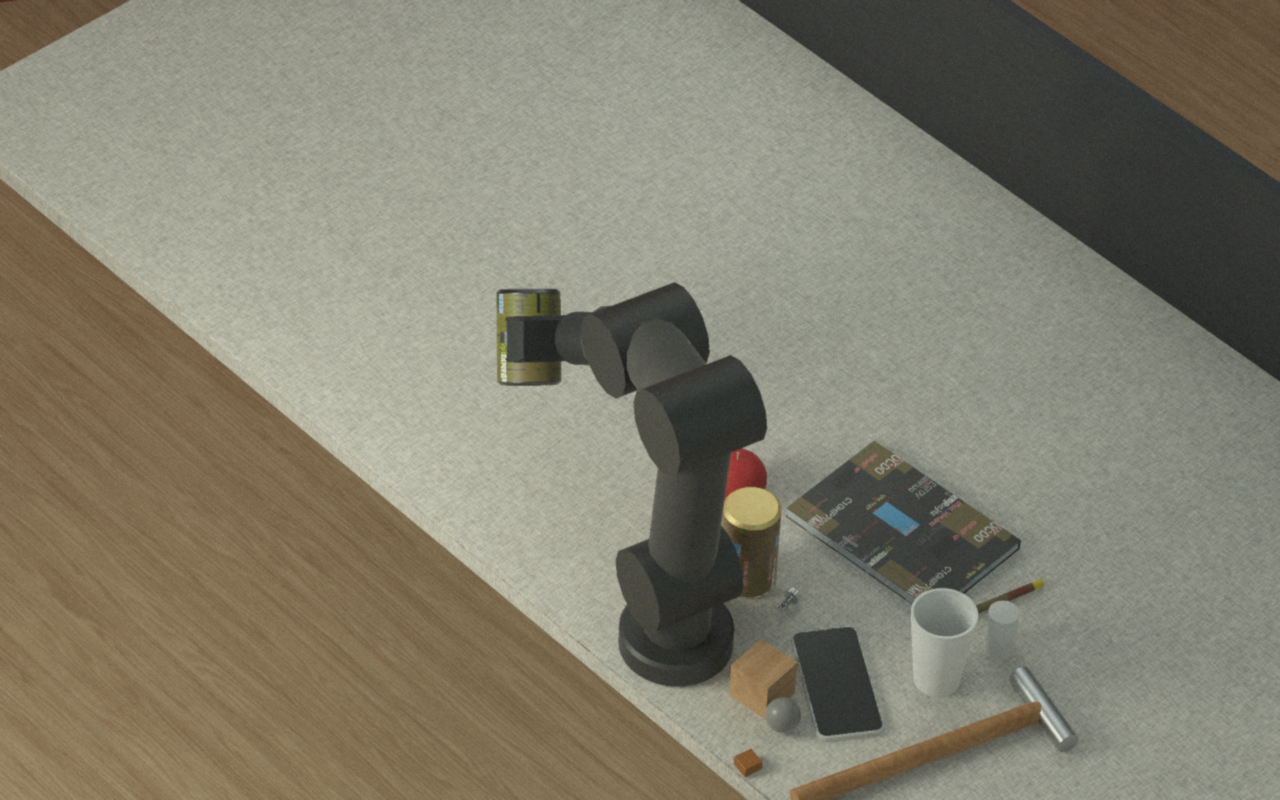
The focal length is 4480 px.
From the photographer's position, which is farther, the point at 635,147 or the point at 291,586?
the point at 291,586

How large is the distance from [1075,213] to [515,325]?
0.86m

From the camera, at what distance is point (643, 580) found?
4.93 meters

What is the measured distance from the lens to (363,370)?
210.72 inches

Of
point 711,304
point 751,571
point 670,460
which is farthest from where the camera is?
point 711,304

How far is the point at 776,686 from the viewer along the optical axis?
16.292ft

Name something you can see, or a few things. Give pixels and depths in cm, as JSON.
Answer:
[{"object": "book", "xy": [902, 526], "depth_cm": 517.9}, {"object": "bolt", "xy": [789, 598], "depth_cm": 509.8}]

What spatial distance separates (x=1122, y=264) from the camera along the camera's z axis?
18.062 feet

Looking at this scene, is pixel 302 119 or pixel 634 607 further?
pixel 302 119

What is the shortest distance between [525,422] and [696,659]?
44.5 centimetres

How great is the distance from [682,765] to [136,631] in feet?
2.60

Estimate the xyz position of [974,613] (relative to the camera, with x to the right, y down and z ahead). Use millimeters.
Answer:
(370, 236, 4961)

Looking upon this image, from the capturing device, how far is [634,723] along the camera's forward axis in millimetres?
6169

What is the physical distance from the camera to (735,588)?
195.29 inches

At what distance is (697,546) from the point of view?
16.011 feet

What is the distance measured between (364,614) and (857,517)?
1290 mm

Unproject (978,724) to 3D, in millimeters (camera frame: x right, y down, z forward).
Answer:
(374, 359, 4958)

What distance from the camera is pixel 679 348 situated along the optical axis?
4834 millimetres
